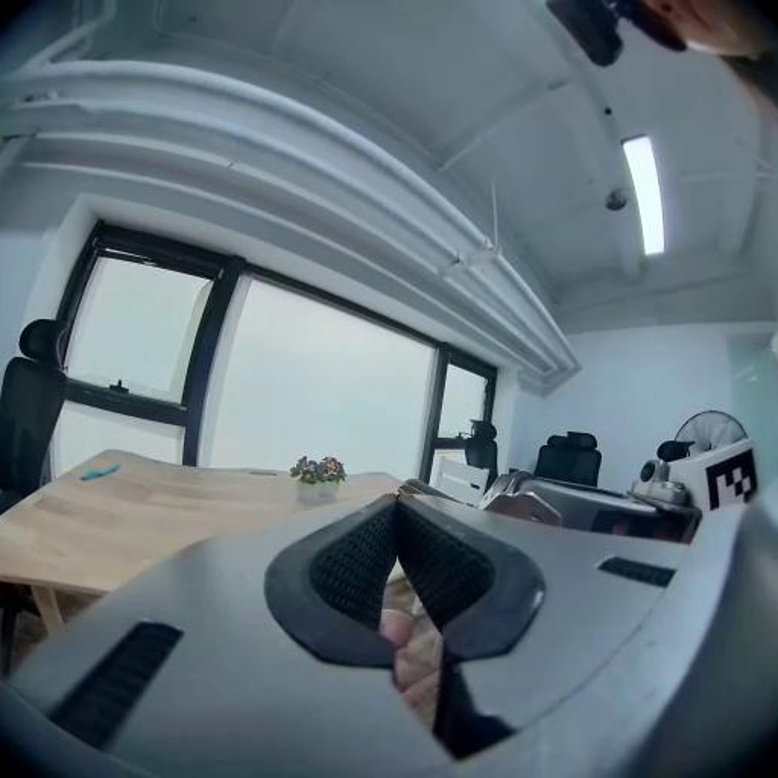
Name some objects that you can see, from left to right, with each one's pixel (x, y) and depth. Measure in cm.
potted flower plant: [319, 480]; 76.5 cm
black office chair: [480, 447]; 167.6 cm
black office chair: [573, 458]; 192.2 cm

